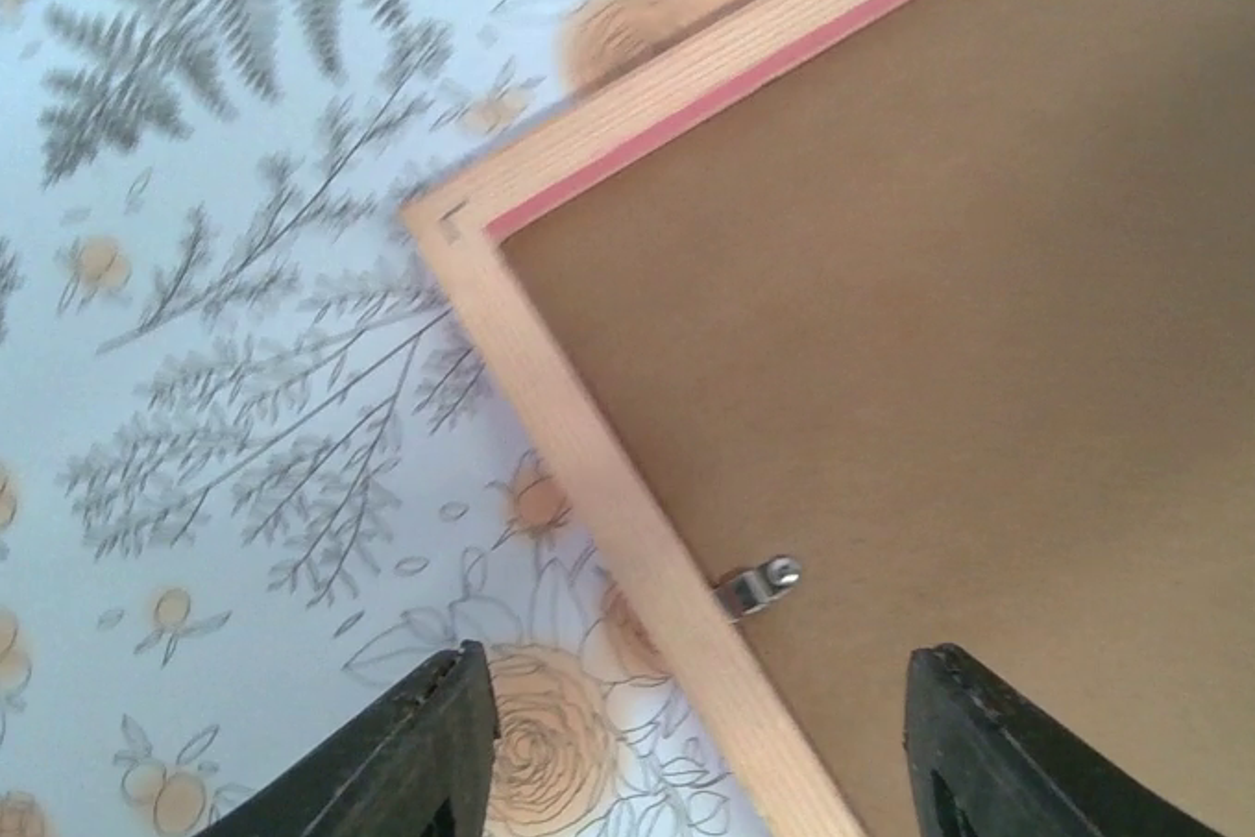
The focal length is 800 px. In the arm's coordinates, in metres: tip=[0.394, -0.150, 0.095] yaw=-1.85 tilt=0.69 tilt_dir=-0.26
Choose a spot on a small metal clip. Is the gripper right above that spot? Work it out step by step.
Small metal clip: pixel (753, 588)
Spot straight below the gripper: (707, 658)
Offset right in the image ≈ 0.010 m
Offset up in the image ≈ 0.014 m
Image right, in the arm's axes = (cos(yaw), sin(yaw)) = (cos(-1.85), sin(-1.85)) = (-0.276, -0.961)
Image up, in the arm's axes = (-sin(yaw), cos(yaw)) = (0.961, -0.276)
Move = offset right × image right + offset up × image up = 0.010 × (-0.276, -0.961) + 0.014 × (0.961, -0.276) = (0.011, -0.013) m
New position = tip + move = (0.394, -0.150) + (0.011, -0.013) = (0.405, -0.163) m
Distance to move = √(0.011² + (-0.013)²) = 0.017 m
Lined up (within 0.02 m)? 0.017 < 0.02, so yes
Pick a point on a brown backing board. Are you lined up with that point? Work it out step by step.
Brown backing board: pixel (1004, 320)
Spot straight below the gripper: (707, 658)
Offset right in the image ≈ 0.073 m
Offset up in the image ≈ 0.076 m
Image right, in the arm's axes = (cos(yaw), sin(yaw)) = (cos(-1.85), sin(-1.85)) = (-0.276, -0.961)
Image up, in the arm's axes = (-sin(yaw), cos(yaw)) = (0.961, -0.276)
Move = offset right × image right + offset up × image up = 0.073 × (-0.276, -0.961) + 0.076 × (0.961, -0.276) = (0.053, -0.091) m
New position = tip + move = (0.394, -0.150) + (0.053, -0.091) = (0.447, -0.241) m
Distance to move = √(0.053² + (-0.091)²) = 0.105 m
Lined up (within 0.02 m)? 0.105 ≥ 0.02, so no
